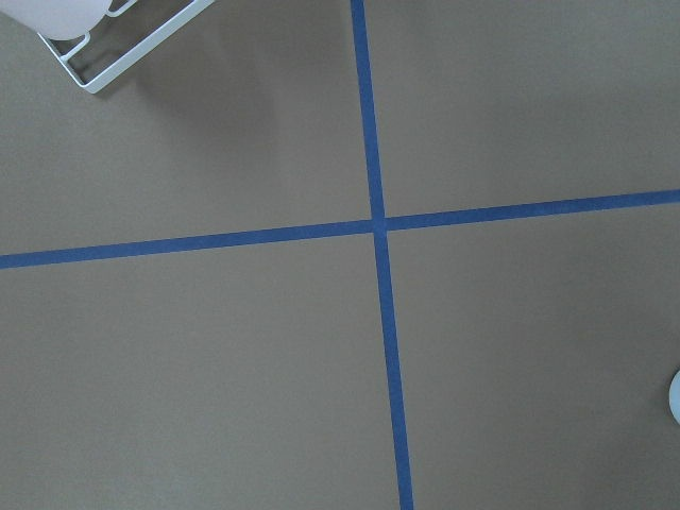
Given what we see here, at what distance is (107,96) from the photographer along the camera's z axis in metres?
0.371

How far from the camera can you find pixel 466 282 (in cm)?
36.5

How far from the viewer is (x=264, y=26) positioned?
0.370m

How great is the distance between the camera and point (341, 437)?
1.202 feet

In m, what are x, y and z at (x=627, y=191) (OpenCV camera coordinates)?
(0.212, -0.049, 0.364)

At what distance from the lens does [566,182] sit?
365mm

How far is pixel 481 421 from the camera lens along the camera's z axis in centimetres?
36.4

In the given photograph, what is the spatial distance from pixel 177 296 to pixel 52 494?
0.583 ft

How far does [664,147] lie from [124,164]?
402 mm

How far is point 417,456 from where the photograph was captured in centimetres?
36.5

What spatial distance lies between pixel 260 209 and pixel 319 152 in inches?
2.40

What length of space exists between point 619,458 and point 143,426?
1.159ft

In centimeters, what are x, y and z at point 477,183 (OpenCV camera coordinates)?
(10.1, -5.5, 36.6)

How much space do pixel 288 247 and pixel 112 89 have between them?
7.01 inches

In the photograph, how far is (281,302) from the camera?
36.8 cm

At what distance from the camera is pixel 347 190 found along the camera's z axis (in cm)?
36.7

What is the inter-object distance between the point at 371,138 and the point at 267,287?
13.5 centimetres

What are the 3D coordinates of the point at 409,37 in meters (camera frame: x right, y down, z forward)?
(0.051, -0.164, 0.368)
